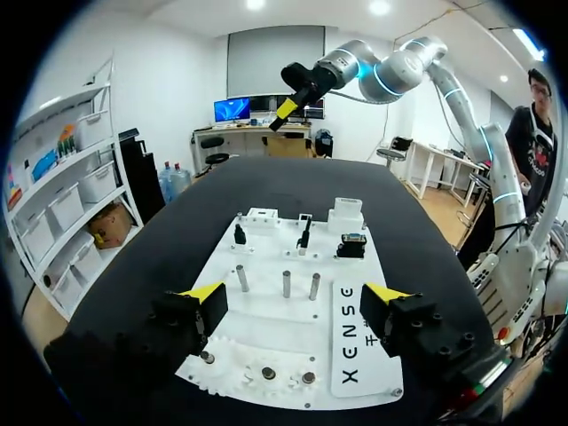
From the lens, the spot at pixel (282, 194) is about 45.7 cm away.
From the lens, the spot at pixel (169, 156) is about 191.5 cm away.
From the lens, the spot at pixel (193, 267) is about 24.5 cm away.
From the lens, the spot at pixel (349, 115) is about 251.0 cm away.
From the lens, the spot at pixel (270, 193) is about 46.8 cm away.
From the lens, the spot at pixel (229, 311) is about 18.2 cm away.
